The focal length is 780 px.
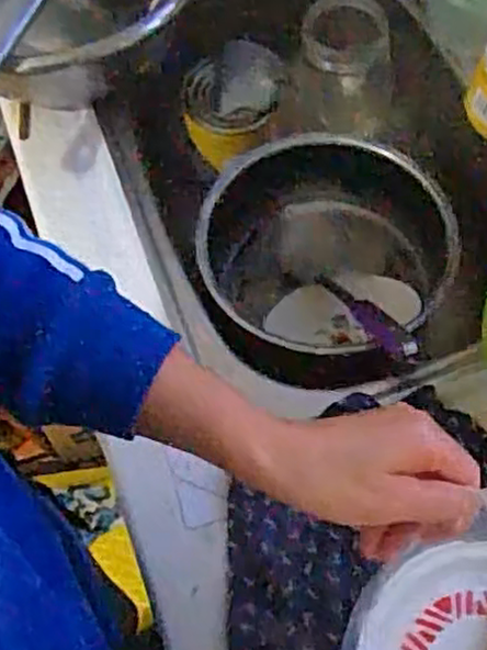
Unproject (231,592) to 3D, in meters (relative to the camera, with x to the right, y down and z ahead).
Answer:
(-0.008, 0.190, 0.560)

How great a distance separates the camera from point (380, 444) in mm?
368

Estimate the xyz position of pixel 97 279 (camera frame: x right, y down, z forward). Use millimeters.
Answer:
(-71, -22, 393)

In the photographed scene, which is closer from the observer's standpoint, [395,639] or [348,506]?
[348,506]

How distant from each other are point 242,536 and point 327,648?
9.8cm

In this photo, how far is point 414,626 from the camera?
0.456 m

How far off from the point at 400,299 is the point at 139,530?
345 millimetres

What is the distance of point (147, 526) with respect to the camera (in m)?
0.588

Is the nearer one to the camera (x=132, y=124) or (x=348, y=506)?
(x=348, y=506)

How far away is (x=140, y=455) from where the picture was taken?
0.603 m

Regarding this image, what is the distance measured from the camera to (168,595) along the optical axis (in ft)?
1.864

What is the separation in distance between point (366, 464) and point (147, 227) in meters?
0.440

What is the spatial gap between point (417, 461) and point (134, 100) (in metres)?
0.511

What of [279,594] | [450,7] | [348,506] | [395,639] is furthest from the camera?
[450,7]

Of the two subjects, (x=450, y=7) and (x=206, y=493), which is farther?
(x=450, y=7)

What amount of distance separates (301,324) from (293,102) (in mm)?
225

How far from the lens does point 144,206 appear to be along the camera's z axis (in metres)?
0.758

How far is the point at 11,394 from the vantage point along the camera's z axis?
1.294 ft

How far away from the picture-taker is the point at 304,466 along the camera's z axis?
37.3 centimetres

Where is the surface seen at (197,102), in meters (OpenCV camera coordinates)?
(-0.044, -0.220, 0.784)

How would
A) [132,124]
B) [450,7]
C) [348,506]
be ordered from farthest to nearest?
[132,124] > [450,7] > [348,506]

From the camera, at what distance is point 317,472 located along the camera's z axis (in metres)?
0.372

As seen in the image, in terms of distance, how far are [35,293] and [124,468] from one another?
0.254m
